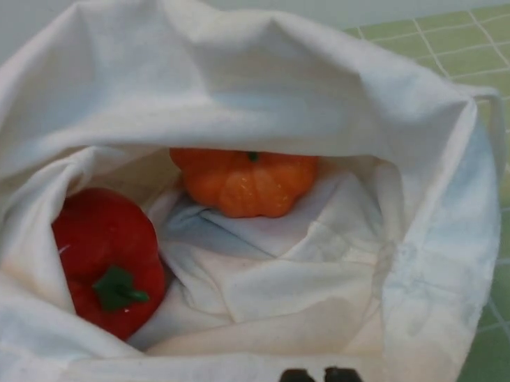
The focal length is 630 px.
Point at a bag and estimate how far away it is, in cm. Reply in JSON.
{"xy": [442, 209], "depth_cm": 19.4}
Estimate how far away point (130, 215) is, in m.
0.275
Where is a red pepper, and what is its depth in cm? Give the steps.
Position in the image: (108, 258)
Edges: (92, 187), (132, 335)
Size in the image = sqrt((132 - 92)^2 + (335 - 187)^2) = 153 px
Actual size: about 7.1 cm
Depth = focal length * actual size / size in the image = 630 * 7.1 / 153 = 29.2 cm
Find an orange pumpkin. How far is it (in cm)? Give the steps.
Position in the image: (244, 182)
Edges: (182, 181), (312, 188)
Size in the image = sqrt((312 - 182)^2 + (188 - 181)^2) = 130 px
Actual size: about 6.1 cm
Depth = focal length * actual size / size in the image = 630 * 6.1 / 130 = 29.6 cm
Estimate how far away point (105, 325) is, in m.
0.281
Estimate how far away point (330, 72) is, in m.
0.224
